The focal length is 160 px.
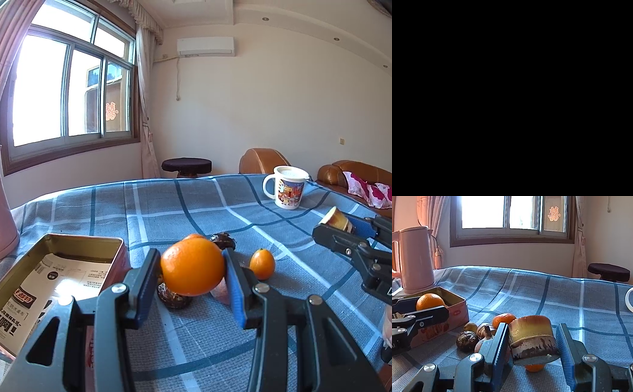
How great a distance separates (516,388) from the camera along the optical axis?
0.179m

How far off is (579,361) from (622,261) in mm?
2492

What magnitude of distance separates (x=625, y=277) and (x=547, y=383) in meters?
1.966

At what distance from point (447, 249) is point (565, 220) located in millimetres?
1750

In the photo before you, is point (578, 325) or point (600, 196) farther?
point (600, 196)

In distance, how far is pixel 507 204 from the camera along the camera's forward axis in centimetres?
145.5

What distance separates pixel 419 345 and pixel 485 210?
1454 millimetres

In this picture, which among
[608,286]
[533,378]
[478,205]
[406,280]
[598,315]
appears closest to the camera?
[533,378]

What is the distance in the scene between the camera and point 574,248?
2269mm

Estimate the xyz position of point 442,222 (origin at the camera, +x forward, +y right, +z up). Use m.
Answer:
(1.076, -0.577, 0.555)

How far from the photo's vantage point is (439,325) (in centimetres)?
28.1

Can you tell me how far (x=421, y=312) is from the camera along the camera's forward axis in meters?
0.144

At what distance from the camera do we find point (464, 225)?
1308mm

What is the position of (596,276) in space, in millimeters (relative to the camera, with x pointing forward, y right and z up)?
(2073, 1236, 243)

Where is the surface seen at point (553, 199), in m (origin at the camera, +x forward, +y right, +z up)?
(1.902, 0.547, 1.351)

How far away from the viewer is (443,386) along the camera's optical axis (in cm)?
6.8

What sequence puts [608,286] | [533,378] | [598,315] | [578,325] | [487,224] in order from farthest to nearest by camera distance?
[487,224] > [608,286] > [598,315] > [578,325] > [533,378]

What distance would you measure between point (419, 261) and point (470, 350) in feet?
1.324

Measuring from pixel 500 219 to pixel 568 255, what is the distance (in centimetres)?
122.7

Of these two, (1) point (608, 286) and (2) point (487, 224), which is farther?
(2) point (487, 224)

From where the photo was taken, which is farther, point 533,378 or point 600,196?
point 600,196

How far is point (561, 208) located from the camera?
2.044m

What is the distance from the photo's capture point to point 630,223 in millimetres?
1646
